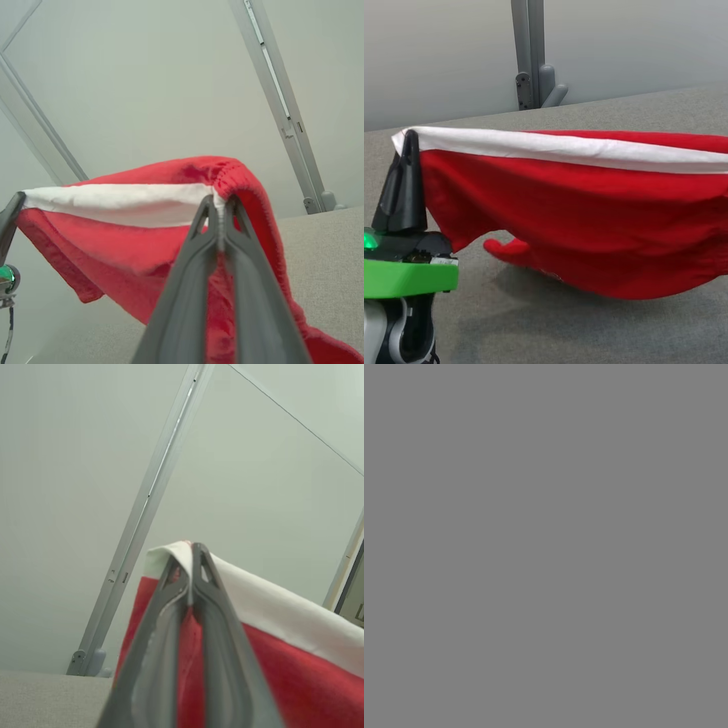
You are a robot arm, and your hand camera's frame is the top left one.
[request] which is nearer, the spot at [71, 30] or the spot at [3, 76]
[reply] The spot at [71, 30]
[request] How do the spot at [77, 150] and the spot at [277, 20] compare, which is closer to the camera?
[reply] The spot at [277, 20]
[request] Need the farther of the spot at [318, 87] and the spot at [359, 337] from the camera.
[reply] The spot at [318, 87]
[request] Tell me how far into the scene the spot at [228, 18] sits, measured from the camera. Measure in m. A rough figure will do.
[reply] Approximately 0.69m
